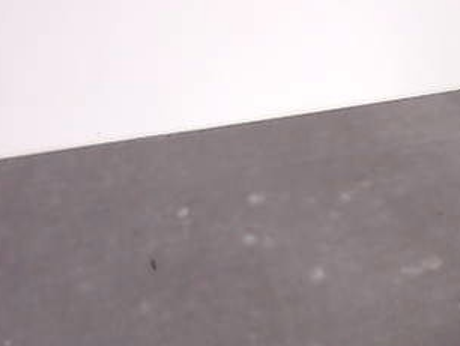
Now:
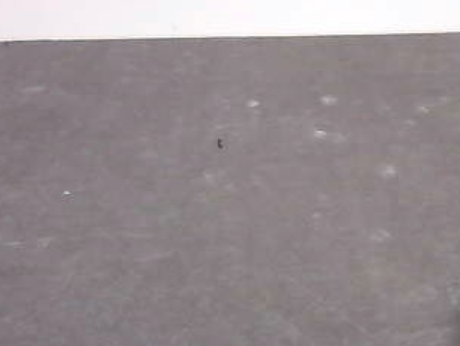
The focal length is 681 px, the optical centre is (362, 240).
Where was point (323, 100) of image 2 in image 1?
[251, 199]
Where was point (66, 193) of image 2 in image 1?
[7, 344]
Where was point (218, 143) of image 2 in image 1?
[152, 264]
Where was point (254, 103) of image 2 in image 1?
[184, 211]
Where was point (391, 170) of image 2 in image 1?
[320, 273]
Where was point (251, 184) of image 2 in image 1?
[188, 307]
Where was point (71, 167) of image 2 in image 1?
[9, 313]
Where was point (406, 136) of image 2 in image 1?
[332, 231]
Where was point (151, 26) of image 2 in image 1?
[75, 135]
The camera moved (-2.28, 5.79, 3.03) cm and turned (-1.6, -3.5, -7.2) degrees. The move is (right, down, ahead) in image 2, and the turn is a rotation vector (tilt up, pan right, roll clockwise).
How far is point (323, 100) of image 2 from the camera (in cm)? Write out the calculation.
Same point in image 1: (251, 199)
Lens distortion: small
With the camera's turn undone = (251, 199) rotated by (1.6, 3.5, 7.2) degrees = (300, 169)
Parallax in y = 169 - 100 = 69 px
Pixels from centre = 169 - 240 = -71 px
Depth = (focal length * move down - pixels from centre * move ahead) / parallax = (681 * 5.79 - (-71) * 3.03) / 69 = (3942.99 - (-215.13)) / 69 = 4158.12 / 69 = 60.3 cm
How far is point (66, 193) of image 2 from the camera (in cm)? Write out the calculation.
Same point in image 1: (7, 344)
Lens distortion: small
With the camera's turn undone = (7, 344) rotated by (1.6, 3.5, 7.2) degrees = (51, 281)
Parallax in y = 281 - 193 = 88 px
Pixels from centre = 281 - 240 = 41 px
Depth = (focal length * move down - pixels from centre * move ahead) / parallax = (681 * 5.79 - 41 * 3.03) / 88 = (3942.99 - 124.23) / 88 = 3818.76 / 88 = 43.4 cm
